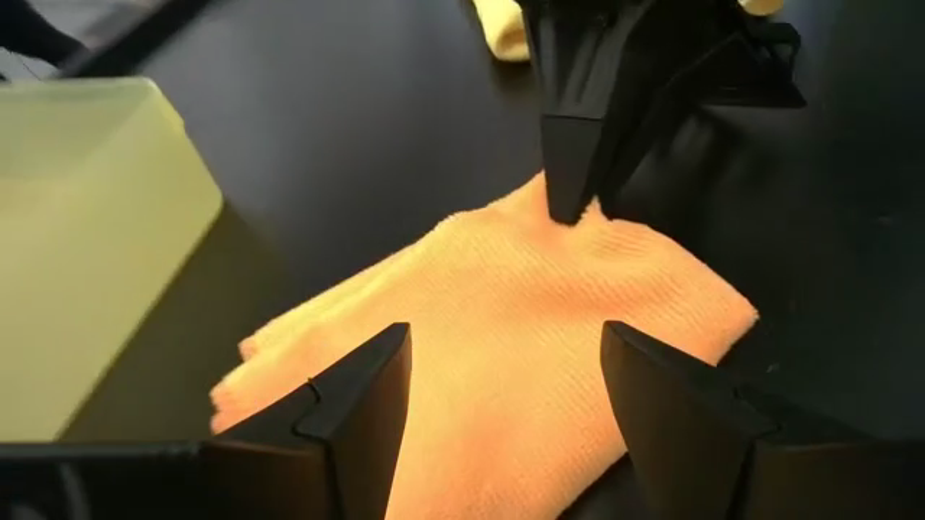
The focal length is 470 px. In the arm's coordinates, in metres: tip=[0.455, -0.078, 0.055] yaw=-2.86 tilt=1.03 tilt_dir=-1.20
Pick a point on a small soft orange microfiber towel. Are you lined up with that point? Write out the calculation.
Small soft orange microfiber towel: pixel (509, 283)
Where the gripper would land if it went straight down: (519, 403)
Gap right in the picture: about 0.000 m
Gap up in the picture: about 0.036 m
Picture right, in the arm's axes = (cos(yaw), sin(yaw)) = (cos(-2.86), sin(-2.86)) = (-0.961, -0.278)
Picture up, in the arm's axes = (-sin(yaw), cos(yaw)) = (0.278, -0.961)
Move = gap right * picture right + gap up * picture up = 0.000 * (-0.961, -0.278) + 0.036 * (0.278, -0.961) = (0.010, -0.035) m
Goal = tip + move = (0.455, -0.078) + (0.010, -0.035) = (0.465, -0.113) m
Length of the move = sqrt(0.010^2 + (-0.035)^2) = 0.036 m
Lined up (within 0.02 m)? 0.036 >= 0.02, so no
